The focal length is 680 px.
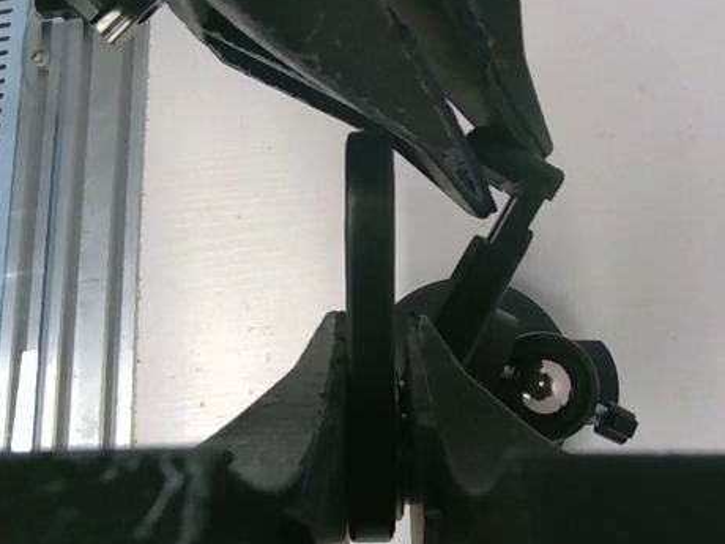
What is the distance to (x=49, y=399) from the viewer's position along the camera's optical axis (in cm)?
41.1

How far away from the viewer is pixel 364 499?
0.11 metres

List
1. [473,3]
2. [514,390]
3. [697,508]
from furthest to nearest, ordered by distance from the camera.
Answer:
[514,390] > [473,3] > [697,508]

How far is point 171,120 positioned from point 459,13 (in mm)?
344

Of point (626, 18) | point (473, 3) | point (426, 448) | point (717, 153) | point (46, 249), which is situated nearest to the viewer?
point (426, 448)

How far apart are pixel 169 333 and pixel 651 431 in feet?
0.89

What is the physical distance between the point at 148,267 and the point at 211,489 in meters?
0.39

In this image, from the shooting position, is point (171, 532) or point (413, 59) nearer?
point (171, 532)

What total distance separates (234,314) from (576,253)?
0.20m

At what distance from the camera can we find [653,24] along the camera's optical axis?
1.277 feet

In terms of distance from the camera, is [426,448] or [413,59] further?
[413,59]

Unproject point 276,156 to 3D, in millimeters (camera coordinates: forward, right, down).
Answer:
(413, -52, -70)

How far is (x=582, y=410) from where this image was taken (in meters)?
0.17

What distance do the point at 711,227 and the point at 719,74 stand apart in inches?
3.61

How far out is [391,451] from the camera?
0.356 feet

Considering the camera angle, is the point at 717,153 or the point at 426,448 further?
the point at 717,153

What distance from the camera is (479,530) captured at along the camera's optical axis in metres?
0.05

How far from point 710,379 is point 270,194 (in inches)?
10.36

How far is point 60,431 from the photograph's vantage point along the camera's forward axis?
0.41 m

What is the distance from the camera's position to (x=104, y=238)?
1.396 feet

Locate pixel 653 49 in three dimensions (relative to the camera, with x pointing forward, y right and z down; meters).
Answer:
(0.386, 0.170, -0.130)

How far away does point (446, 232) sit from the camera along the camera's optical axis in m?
0.39

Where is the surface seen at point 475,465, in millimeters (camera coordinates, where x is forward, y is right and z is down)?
(71, 12, 20)
